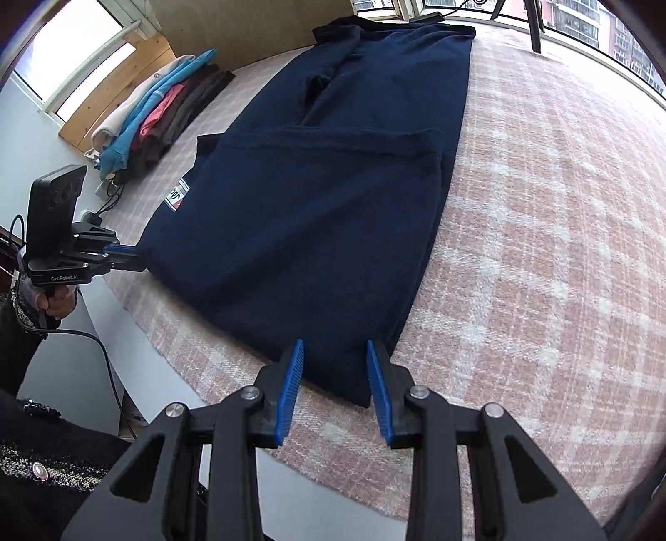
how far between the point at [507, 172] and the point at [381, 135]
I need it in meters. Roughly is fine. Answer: 0.10m
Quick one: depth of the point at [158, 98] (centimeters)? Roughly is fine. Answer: 30cm
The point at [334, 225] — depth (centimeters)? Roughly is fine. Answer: 15cm
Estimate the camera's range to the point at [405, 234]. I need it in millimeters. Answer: 140mm
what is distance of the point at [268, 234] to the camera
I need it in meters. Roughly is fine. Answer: 0.16m
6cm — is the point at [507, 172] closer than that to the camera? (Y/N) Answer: N
